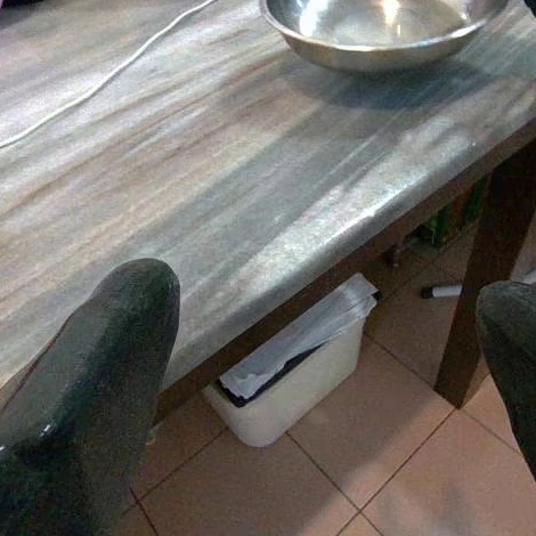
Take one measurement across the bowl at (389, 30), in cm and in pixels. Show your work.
Physical size ≈ 11.9 cm
Opposite edges: (276, 30), (479, 30)
Size in pixels = 479 - 276 = 203 px
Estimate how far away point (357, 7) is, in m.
0.348
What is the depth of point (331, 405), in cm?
90.9
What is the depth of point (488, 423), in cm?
86.4
